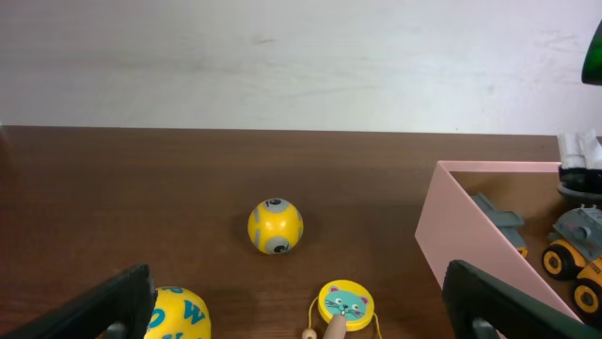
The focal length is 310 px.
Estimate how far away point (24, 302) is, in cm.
26.8
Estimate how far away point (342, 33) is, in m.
0.539
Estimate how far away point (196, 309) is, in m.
0.222
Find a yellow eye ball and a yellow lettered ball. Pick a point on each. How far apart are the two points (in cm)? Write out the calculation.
Yellow eye ball: at (275, 226), depth: about 30.5 cm
Yellow lettered ball: at (181, 315), depth: about 20.9 cm
Offset in the image plane: about 7.2 cm
Depth offset = 30.5 - 20.9 = 9.6 cm
Straight-line distance = sqrt(offset in the image plane^2 + depth offset^2) = sqrt(7.2^2 + 9.6^2) = 12.0 cm
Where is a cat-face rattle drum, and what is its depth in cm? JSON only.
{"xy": [345, 303], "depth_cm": 27.1}
